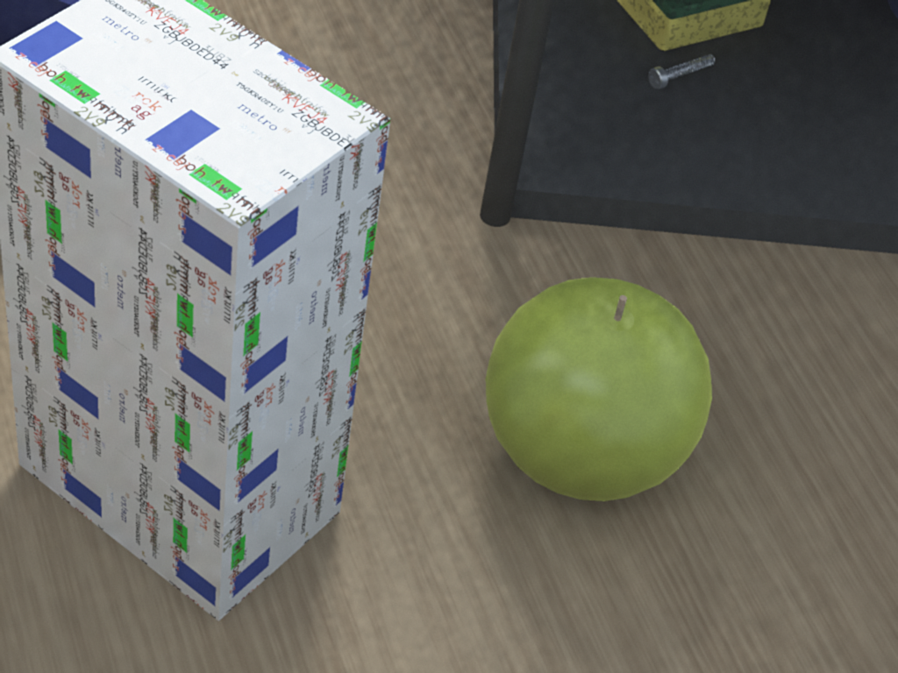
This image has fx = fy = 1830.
Q1. What's the length of the vector from the bolt seen at <664, 76> to the box seen at <185, 282>? Measure in cm.
A1. approximately 34.8cm

Q2. How far off is pixel <844, 212> from pixel <87, 401>? Measure in cm.
A2. approximately 34.0cm

Q3. Which is farther out, pixel <274, 394> or the bolt seen at <664, 76>?
A3. the bolt seen at <664, 76>

Q4. Which lies at a shorter distance from the camera: the box seen at <185, 282> or pixel <464, 67>?
A4. the box seen at <185, 282>

Q5. Pixel <87, 401> is how far from the camera? Measure in cm.
A5. approximately 58.5cm

Q6. Pixel <844, 212> — depth? Measure in cm.
A6. approximately 76.4cm

Q7. Is the gap between the camera and pixel <404, 454> smaller than 33cm? Reply YES or NO.
A7. NO

